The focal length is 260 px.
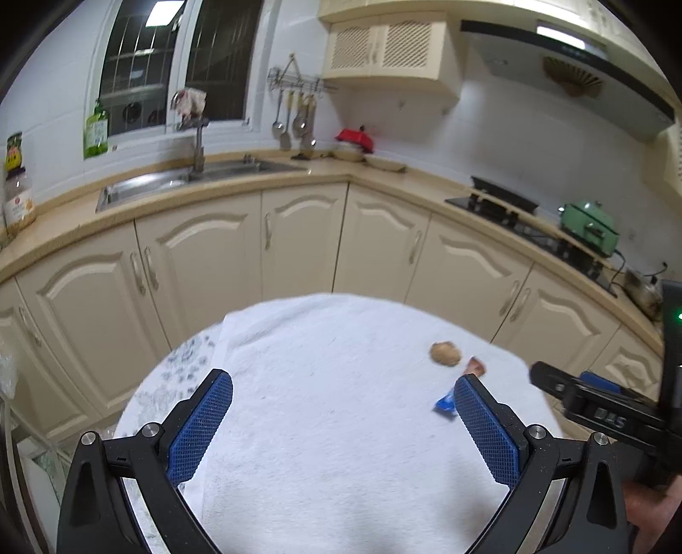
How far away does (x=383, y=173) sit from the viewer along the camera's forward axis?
53.38 inches

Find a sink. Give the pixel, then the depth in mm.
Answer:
(171, 183), 758 mm

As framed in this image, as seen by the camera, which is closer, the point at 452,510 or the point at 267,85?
the point at 452,510

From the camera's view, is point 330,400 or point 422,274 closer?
point 330,400

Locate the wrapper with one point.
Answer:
(446, 403)

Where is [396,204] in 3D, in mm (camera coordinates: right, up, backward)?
(226, 413, -1120)

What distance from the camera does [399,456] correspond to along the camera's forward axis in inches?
10.46

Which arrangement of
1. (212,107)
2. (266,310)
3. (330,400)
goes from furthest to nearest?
(212,107) > (266,310) > (330,400)

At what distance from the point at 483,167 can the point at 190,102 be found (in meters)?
1.538

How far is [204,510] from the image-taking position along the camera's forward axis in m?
0.182

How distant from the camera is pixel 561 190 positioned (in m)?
1.016

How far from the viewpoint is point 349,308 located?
477 mm

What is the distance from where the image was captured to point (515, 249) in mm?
840

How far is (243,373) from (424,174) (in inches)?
63.56

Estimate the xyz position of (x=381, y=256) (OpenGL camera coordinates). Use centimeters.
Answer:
(17.9, 20.3, -127.6)

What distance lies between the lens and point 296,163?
1.254 metres

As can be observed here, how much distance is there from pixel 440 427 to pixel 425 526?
0.133 m

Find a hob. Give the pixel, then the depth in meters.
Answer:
[528, 233], 0.905 meters

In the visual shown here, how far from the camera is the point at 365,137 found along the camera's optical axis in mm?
1625

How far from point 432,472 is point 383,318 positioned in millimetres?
273
